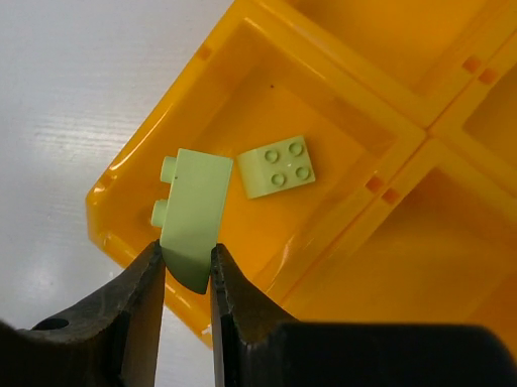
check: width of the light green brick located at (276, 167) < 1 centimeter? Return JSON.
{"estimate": false}
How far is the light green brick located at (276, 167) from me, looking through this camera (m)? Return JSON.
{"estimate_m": 0.257}
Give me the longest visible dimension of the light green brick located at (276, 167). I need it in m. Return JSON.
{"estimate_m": 0.046}
